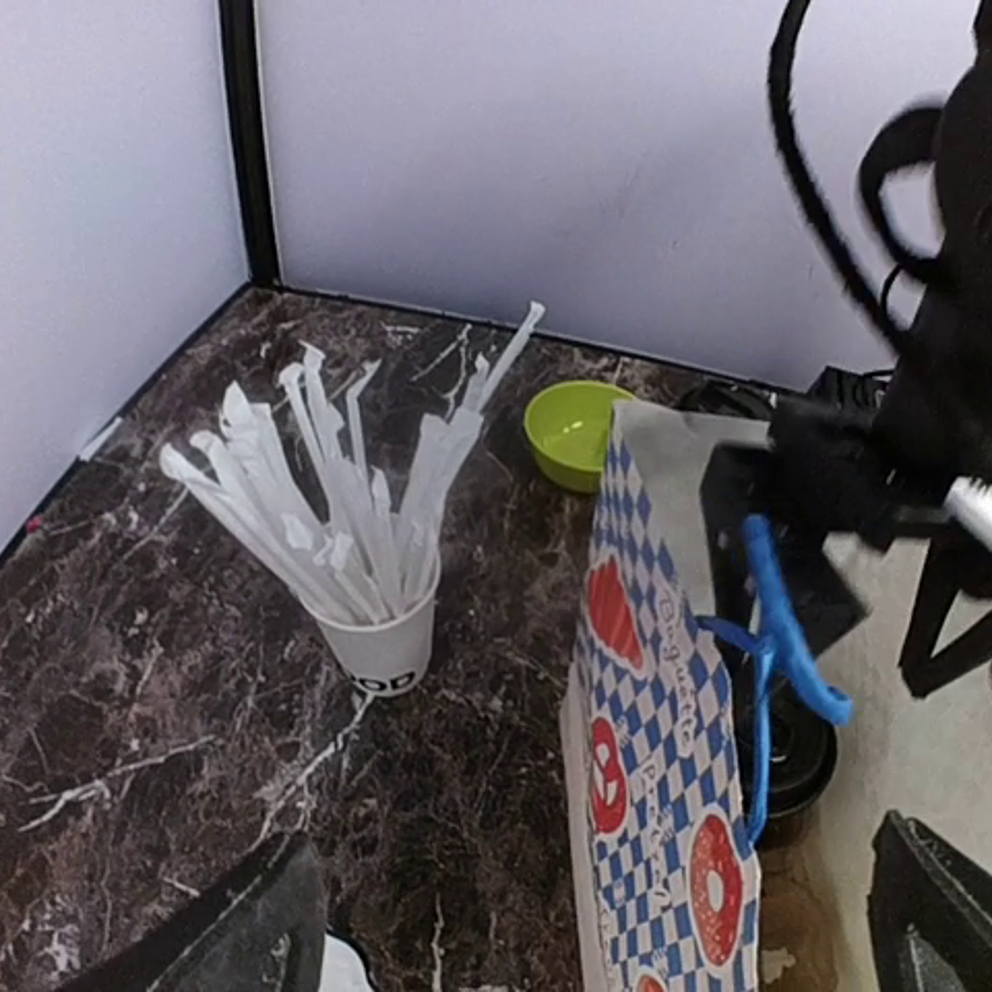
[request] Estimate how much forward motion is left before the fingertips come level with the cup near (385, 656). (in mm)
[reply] 272 mm
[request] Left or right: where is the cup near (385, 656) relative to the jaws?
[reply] Left
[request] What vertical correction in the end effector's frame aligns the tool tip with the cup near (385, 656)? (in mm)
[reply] 166 mm down
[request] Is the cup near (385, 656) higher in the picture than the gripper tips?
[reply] Yes
